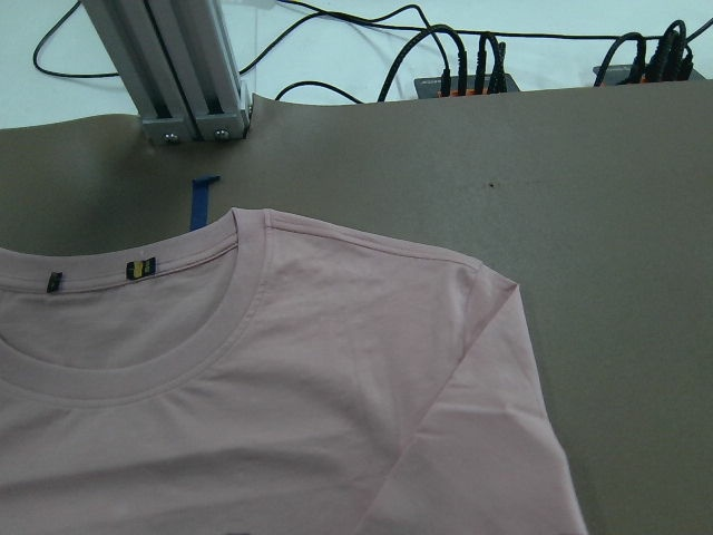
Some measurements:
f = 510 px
Give me the depth of point <79, 320>. Answer: The depth is 29 cm.
what is distance of point <38, 204> to the camera Answer: 33 cm.
Between point <359, 327> and point <38, 204>, what's the distance? Answer: They're about 22 cm apart.
Could you estimate how far point <155, 268> is from the camera? Answer: 30 cm, roughly.
Not the pixel distance, the real one: how far is point <155, 268> from point <136, 512>? Answer: It's about 13 cm.
